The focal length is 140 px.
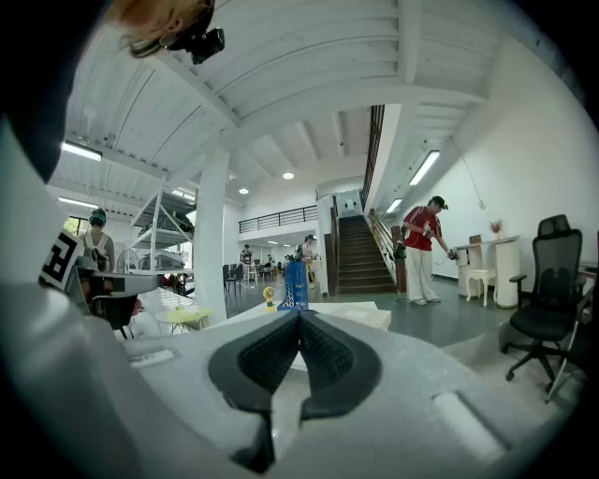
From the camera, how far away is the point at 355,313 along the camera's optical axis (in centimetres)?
56.6

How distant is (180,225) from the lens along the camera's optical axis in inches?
52.60

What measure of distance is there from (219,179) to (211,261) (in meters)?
1.049

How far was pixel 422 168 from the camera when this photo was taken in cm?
199.3

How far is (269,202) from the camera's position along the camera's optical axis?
8.375 meters

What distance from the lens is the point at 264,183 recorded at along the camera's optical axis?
8.584 meters

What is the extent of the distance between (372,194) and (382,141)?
2.039 meters

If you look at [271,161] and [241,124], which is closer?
[241,124]

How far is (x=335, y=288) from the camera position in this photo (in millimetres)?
2794

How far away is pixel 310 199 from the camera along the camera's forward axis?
25.166ft

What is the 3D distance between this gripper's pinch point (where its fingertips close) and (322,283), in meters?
2.958

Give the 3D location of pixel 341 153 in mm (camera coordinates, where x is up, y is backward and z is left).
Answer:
(4695, -6765, -2132)

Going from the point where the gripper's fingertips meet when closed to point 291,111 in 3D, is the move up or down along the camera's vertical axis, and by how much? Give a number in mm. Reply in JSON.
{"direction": "up", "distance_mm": 1536}

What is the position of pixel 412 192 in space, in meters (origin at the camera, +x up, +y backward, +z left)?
(1.496, -3.561, -3.397)

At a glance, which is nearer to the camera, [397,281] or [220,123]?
[220,123]

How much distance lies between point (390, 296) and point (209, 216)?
3.102 metres

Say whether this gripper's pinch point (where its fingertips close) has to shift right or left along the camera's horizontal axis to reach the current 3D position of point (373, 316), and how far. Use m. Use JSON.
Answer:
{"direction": "right", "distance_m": 0.304}

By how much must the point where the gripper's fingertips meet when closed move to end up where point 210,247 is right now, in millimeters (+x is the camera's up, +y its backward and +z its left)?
(-20, -1313, 1015)

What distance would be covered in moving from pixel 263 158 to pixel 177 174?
18.924 ft

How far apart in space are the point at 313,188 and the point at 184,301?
759.8 centimetres

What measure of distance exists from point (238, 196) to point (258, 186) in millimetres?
1570

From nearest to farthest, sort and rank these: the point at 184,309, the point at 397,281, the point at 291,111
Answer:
1. the point at 184,309
2. the point at 291,111
3. the point at 397,281

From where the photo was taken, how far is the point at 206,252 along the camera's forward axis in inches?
54.18

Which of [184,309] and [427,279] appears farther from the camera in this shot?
[427,279]

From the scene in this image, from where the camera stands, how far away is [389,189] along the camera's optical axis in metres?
3.609

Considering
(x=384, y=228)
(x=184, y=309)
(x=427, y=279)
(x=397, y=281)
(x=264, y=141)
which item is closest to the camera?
(x=184, y=309)

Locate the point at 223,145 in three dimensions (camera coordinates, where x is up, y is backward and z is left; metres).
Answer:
(1.341, -1.612, 1.098)
